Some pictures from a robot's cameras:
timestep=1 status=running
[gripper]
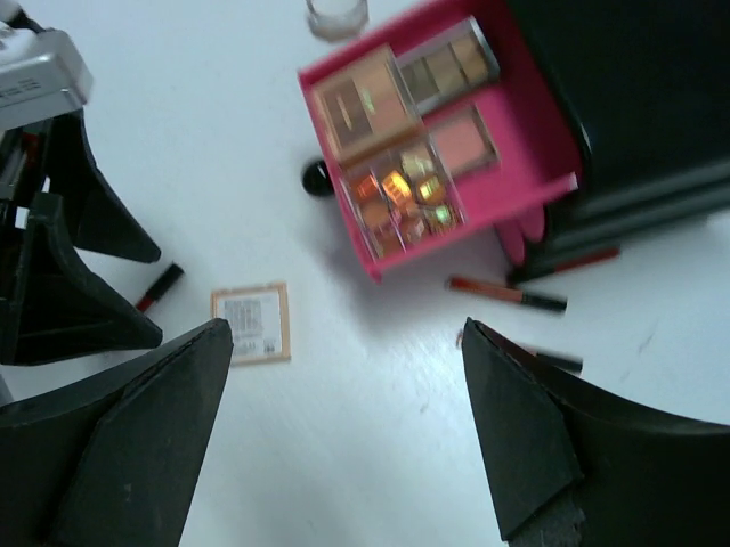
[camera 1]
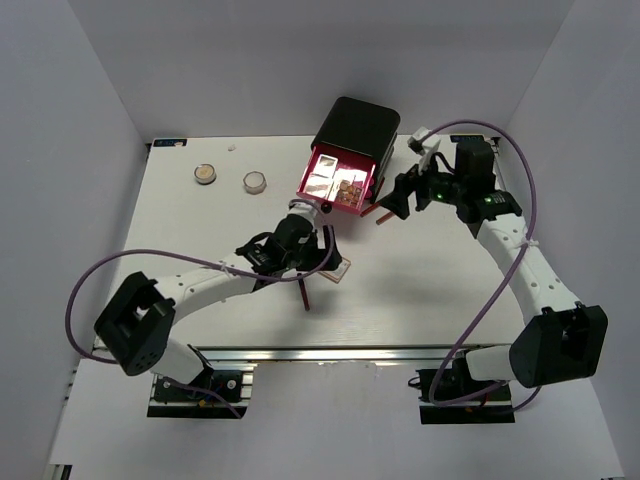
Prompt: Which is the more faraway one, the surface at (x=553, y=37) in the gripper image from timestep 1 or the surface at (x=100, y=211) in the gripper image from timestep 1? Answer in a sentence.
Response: Of the two, the surface at (x=553, y=37) in the gripper image from timestep 1 and the surface at (x=100, y=211) in the gripper image from timestep 1, the farther is the surface at (x=100, y=211) in the gripper image from timestep 1.

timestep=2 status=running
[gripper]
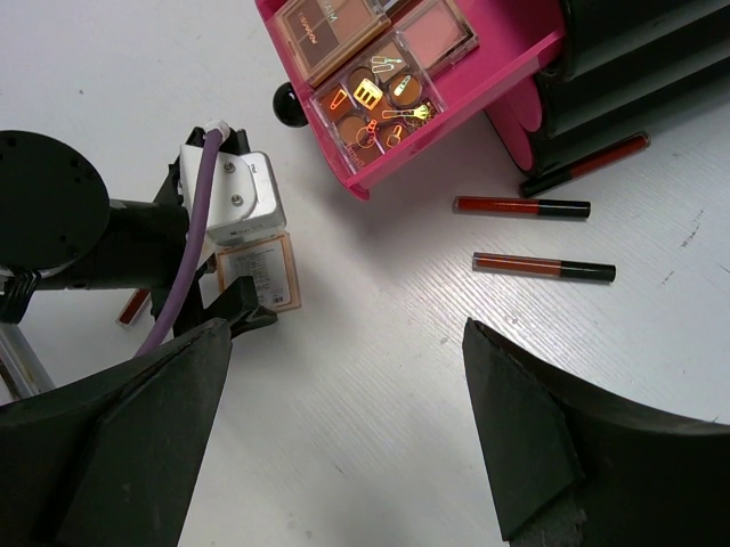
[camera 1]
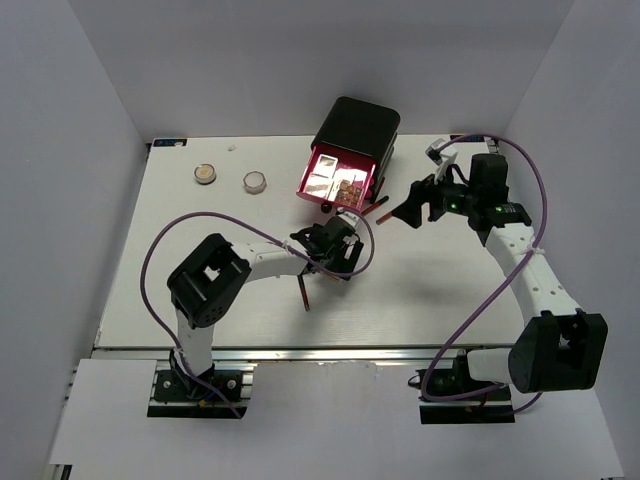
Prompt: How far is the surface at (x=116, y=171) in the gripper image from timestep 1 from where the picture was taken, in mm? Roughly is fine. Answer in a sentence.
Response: Looking through the camera, the surface at (x=116, y=171) in the gripper image from timestep 1 is about 469 mm away.

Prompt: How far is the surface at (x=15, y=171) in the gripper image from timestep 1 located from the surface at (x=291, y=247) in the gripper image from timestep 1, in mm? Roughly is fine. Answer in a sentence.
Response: The Euclidean distance from the surface at (x=15, y=171) in the gripper image from timestep 1 to the surface at (x=291, y=247) in the gripper image from timestep 1 measures 236 mm.

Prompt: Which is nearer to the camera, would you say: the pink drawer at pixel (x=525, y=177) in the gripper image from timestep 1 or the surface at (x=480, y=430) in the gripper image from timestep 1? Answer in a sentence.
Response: Of the pink drawer at pixel (x=525, y=177) in the gripper image from timestep 1 and the surface at (x=480, y=430) in the gripper image from timestep 1, the one in front from the camera's view is the surface at (x=480, y=430) in the gripper image from timestep 1.

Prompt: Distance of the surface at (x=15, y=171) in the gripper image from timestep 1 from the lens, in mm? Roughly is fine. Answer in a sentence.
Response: The camera sees the surface at (x=15, y=171) in the gripper image from timestep 1 at a depth of 217 mm.

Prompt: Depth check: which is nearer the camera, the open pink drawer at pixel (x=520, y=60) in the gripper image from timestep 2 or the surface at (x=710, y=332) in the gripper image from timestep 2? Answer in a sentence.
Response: Out of the open pink drawer at pixel (x=520, y=60) in the gripper image from timestep 2 and the surface at (x=710, y=332) in the gripper image from timestep 2, closest to the camera is the open pink drawer at pixel (x=520, y=60) in the gripper image from timestep 2.

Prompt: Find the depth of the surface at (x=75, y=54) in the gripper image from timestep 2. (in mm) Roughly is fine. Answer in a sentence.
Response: The camera sees the surface at (x=75, y=54) in the gripper image from timestep 2 at a depth of 524 mm.

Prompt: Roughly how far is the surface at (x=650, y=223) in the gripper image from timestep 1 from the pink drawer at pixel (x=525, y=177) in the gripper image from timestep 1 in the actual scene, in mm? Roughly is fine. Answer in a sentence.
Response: The straight-line distance between the surface at (x=650, y=223) in the gripper image from timestep 1 and the pink drawer at pixel (x=525, y=177) in the gripper image from timestep 1 is 131 mm.

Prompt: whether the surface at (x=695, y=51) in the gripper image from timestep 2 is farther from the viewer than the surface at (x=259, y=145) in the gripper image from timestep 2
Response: no

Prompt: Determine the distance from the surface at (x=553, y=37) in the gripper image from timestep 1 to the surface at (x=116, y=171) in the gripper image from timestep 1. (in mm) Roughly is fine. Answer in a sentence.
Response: The actual distance between the surface at (x=553, y=37) in the gripper image from timestep 1 and the surface at (x=116, y=171) in the gripper image from timestep 1 is close to 430 mm.

